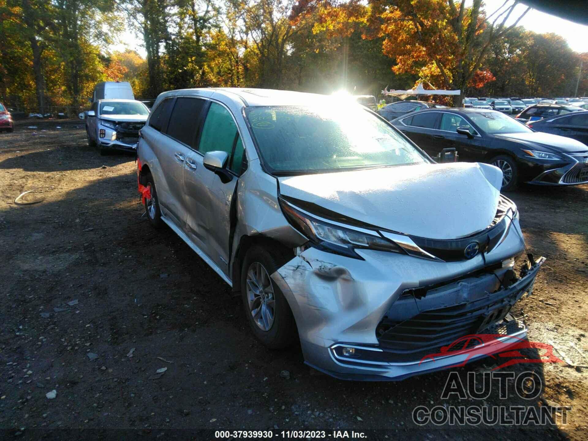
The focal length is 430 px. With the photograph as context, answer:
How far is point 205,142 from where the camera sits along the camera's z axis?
4109mm

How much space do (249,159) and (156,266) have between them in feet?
6.89

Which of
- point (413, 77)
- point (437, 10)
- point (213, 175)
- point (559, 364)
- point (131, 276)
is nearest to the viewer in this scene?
point (559, 364)

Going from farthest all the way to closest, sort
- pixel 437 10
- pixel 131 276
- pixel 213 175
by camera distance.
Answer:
1. pixel 437 10
2. pixel 131 276
3. pixel 213 175

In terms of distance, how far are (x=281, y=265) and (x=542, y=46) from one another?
70445 mm

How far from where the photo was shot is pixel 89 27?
31312mm

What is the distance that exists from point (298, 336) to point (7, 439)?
1.74 metres

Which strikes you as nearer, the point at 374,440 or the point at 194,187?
the point at 374,440

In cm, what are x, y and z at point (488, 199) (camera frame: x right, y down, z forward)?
(135, -15, 297)

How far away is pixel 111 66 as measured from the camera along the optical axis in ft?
142

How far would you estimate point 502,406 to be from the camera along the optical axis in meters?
2.60

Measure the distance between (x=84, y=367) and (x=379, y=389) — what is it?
2.03 m

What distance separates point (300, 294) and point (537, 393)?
1.63m

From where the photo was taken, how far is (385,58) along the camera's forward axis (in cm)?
4678

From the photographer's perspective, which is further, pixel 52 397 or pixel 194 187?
pixel 194 187

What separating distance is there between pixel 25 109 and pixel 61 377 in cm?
3540

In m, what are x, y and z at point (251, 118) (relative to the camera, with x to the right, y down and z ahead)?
(-0.36, -0.88, 3.66)

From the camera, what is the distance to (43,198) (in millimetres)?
7727

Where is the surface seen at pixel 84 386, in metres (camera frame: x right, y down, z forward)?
(-1.37, 1.08, 2.79)

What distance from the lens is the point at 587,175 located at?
8.15 meters

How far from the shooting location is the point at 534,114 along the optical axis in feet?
51.5

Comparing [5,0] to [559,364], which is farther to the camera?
[5,0]

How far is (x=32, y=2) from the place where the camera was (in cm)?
2834
